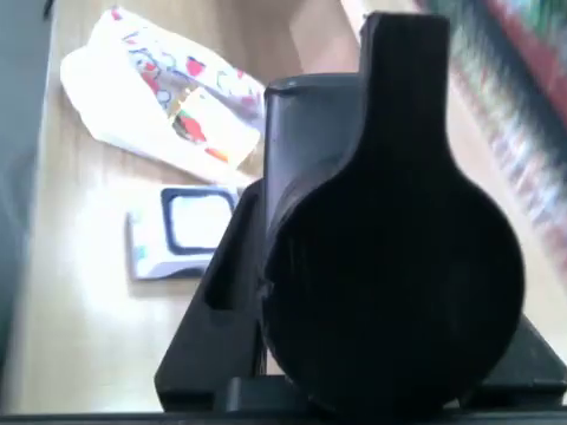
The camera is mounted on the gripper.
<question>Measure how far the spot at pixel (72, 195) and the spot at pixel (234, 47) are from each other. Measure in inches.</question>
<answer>About 18.6in.</answer>
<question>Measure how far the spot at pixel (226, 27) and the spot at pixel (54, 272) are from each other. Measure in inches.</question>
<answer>About 23.7in.</answer>
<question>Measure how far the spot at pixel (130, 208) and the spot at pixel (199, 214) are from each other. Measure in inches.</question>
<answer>About 3.6in.</answer>
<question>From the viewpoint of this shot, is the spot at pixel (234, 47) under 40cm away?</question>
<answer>No.</answer>
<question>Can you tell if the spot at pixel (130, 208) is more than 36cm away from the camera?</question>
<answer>Yes.</answer>
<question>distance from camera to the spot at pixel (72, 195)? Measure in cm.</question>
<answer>About 44.2cm.</answer>
